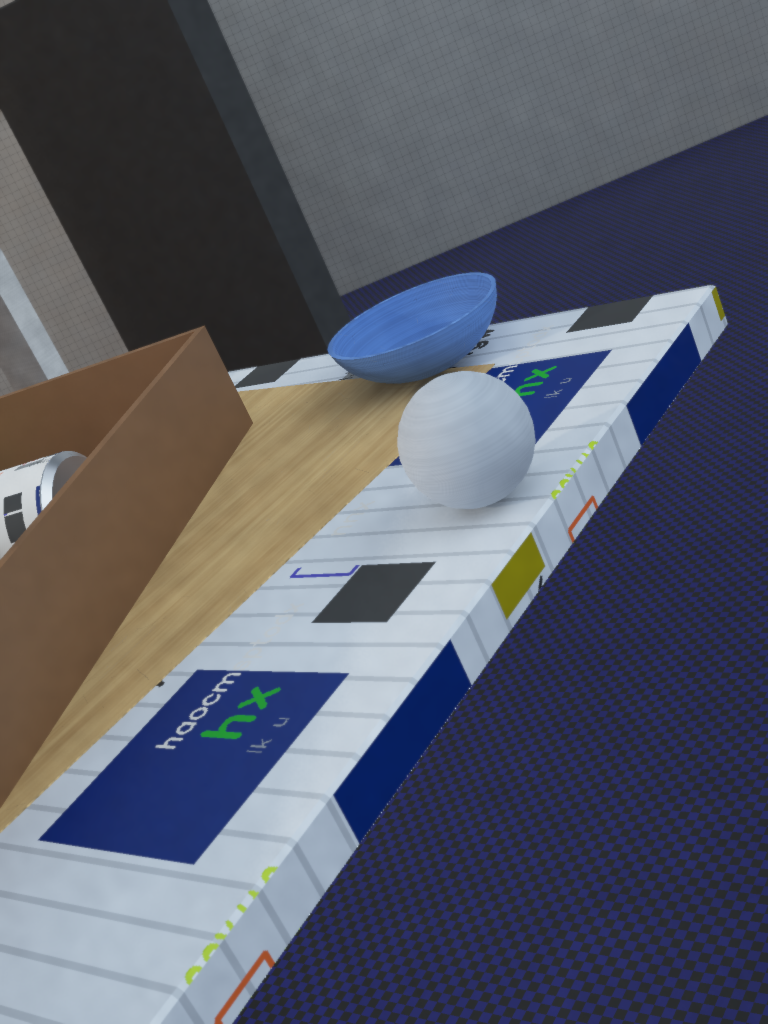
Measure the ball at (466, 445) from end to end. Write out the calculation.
Real size ≈ 6.5 cm
Opposite edges: (466, 371), (466, 508)
Size in pixels = 508 - 371 = 137 px
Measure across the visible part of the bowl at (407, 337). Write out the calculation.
Real size ≈ 10.4 cm
Opposite edges: (341, 366), (495, 300)
Size in pixels = √((495 - 341)² + (366 - 300)²) = 168 px
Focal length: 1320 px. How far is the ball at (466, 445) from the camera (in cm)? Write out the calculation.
Depth = focal length · real size / size in pixels = 1320 · 6.5 / 137 = 62.6 cm
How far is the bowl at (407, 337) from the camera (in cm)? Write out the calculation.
Depth = focal length · real size / size in pixels = 1320 · 10.4 / 168 = 81.7 cm
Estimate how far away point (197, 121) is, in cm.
268.4
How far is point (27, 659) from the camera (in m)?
0.625
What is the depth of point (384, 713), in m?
0.526
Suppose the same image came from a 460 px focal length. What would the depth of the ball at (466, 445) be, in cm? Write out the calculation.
Depth = focal length · real size / size in pixels = 460 · 6.5 / 137 = 21.8 cm
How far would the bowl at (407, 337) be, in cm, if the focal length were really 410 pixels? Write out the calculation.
Depth = focal length · real size / size in pixels = 410 · 10.4 / 168 = 25.4 cm
